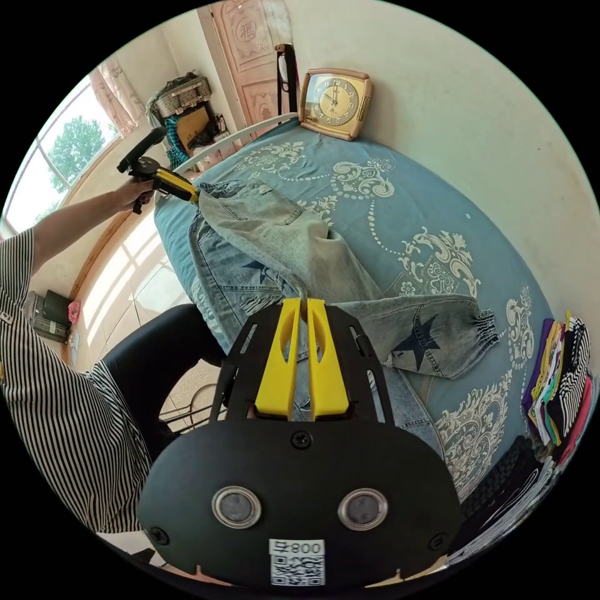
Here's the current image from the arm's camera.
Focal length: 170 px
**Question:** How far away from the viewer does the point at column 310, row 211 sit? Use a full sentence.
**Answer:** The point at column 310, row 211 is at a depth of 39.0 centimeters.

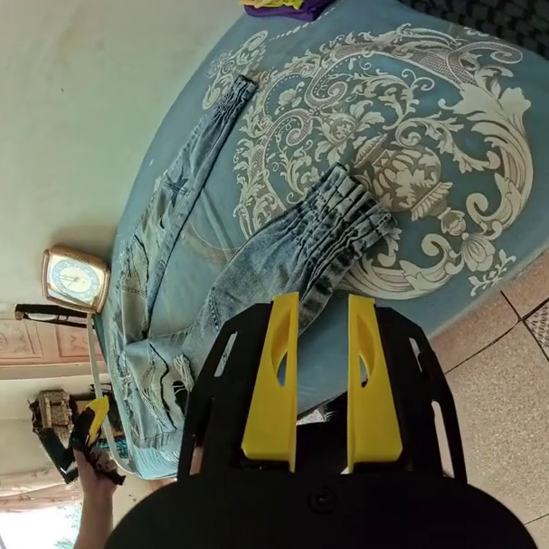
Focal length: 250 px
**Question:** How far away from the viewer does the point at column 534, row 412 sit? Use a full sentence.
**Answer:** The point at column 534, row 412 is at a depth of 30.1 centimeters.

